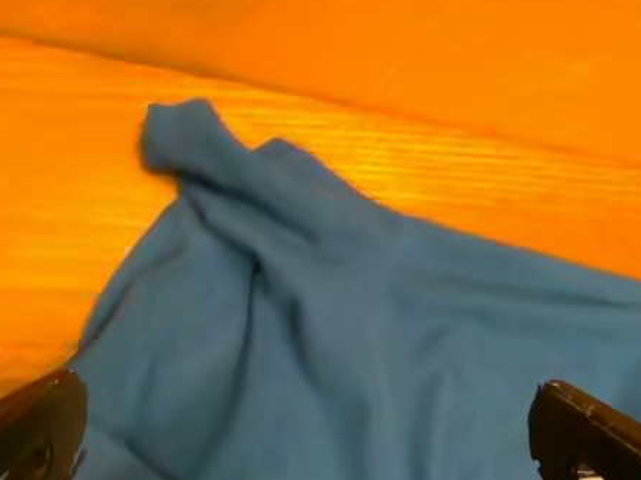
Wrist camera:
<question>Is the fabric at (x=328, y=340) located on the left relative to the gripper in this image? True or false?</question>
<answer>False</answer>
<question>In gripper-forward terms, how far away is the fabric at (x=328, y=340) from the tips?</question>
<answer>About 172 mm</answer>
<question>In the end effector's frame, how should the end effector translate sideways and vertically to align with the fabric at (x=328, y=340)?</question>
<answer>Right by 11 mm, down by 126 mm</answer>
